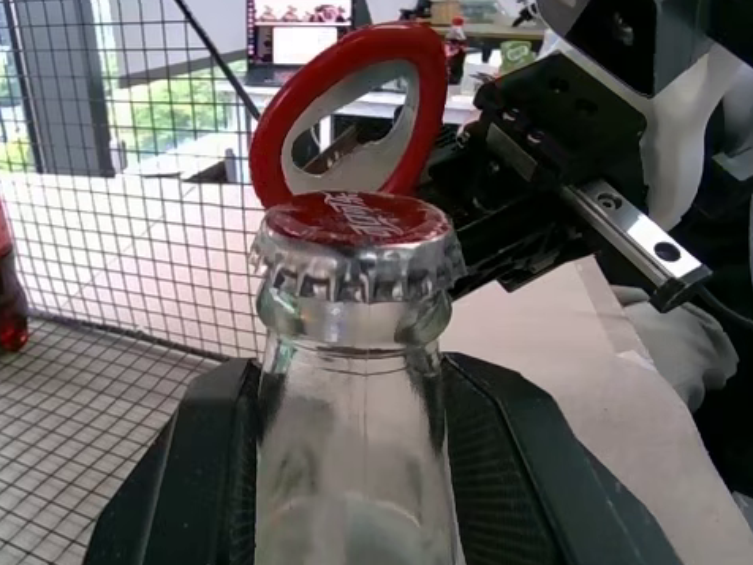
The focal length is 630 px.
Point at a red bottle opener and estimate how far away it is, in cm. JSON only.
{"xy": [378, 54], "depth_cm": 13.9}
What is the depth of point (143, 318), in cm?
43.0
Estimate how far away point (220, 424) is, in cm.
8.7
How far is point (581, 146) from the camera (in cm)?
16.1
